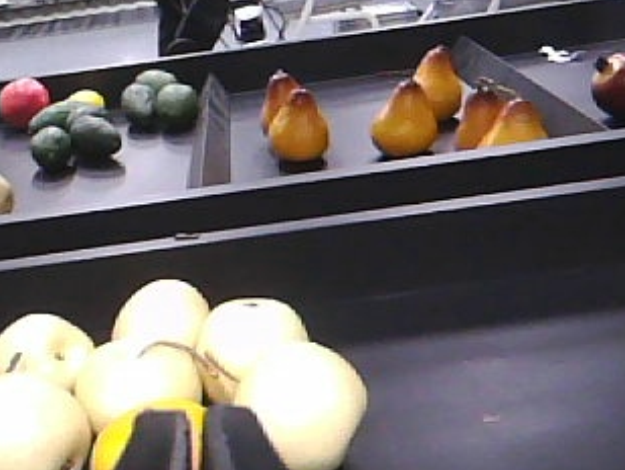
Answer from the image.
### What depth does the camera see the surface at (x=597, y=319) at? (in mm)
801

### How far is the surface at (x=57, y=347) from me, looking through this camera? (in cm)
69.0

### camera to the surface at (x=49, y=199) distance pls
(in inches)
47.2

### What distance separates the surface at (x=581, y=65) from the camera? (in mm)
1562

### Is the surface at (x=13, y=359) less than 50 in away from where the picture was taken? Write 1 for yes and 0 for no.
1

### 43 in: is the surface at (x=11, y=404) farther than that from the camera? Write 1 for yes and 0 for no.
0

